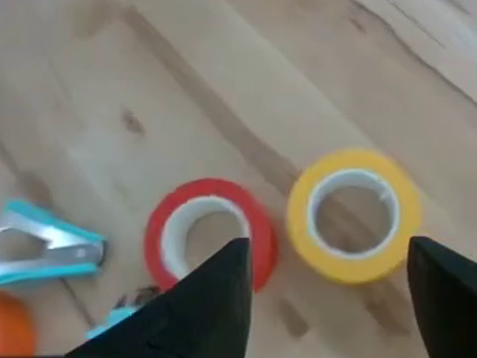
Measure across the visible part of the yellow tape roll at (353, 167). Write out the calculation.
True size ≈ 6.5 cm
Opposite edges: (307, 262), (400, 169)
Size in the image = √((400 − 307)² + (262 − 169)²) = 132 px
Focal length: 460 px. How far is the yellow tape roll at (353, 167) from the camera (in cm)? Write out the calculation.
Distance = focal length × true size ÷ size in the image = 460 × 6.5 ÷ 132 = 22.7 cm
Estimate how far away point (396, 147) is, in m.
0.245
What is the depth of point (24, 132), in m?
0.274
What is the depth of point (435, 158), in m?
0.241
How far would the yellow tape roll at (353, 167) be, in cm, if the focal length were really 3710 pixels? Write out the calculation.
Distance = focal length × true size ÷ size in the image = 3710 × 6.5 ÷ 132 = 182.7 cm
